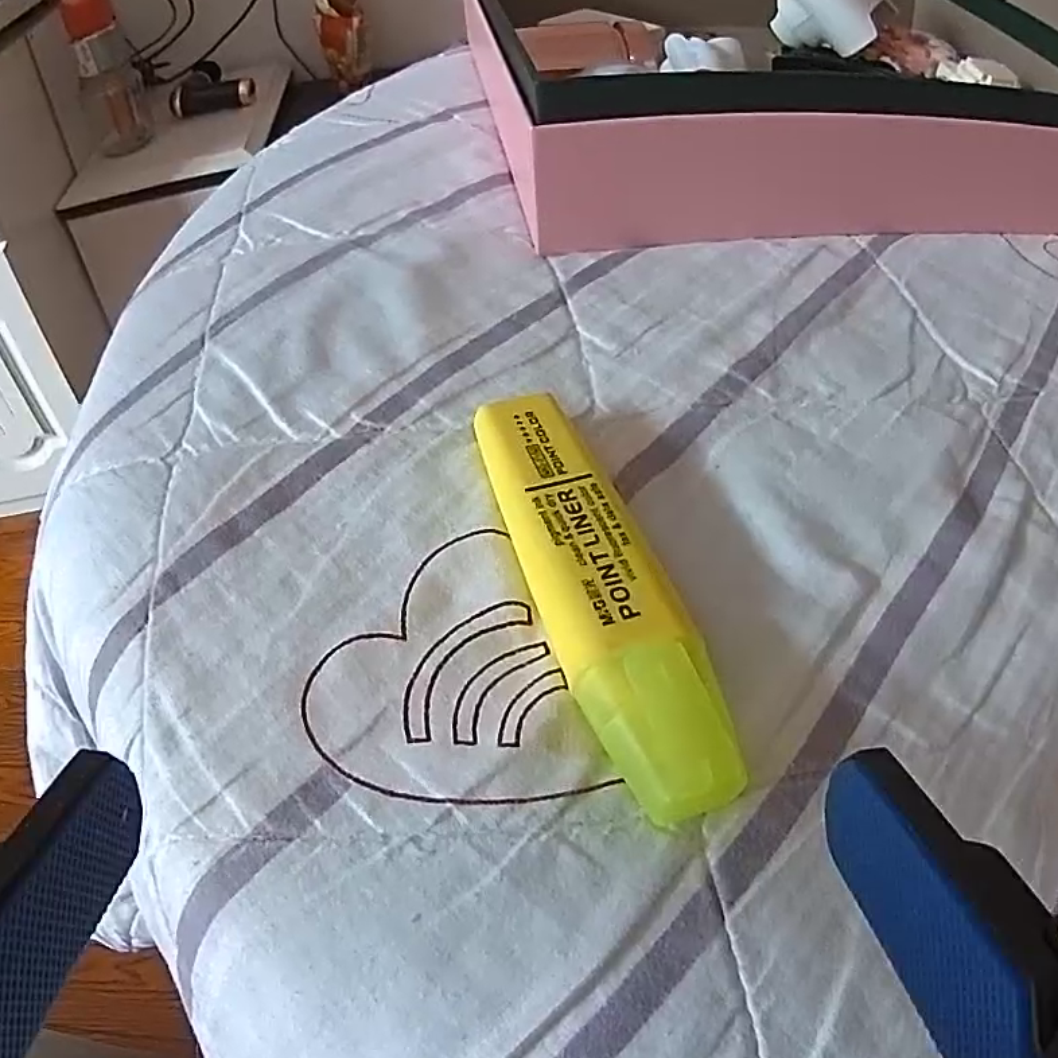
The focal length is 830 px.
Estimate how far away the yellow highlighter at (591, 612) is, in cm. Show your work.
Real size ~ 2.7 cm
Opposite edges: (544, 636), (668, 574)
Apparent size = sqrt((668 - 544)**2 + (636 - 574)**2) = 139 px
Depth = focal length * real size / apparent size = 830 * 2.7 / 139 = 16.1 cm
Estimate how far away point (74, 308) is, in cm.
104.1
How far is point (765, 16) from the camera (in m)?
0.396
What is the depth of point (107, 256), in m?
1.045
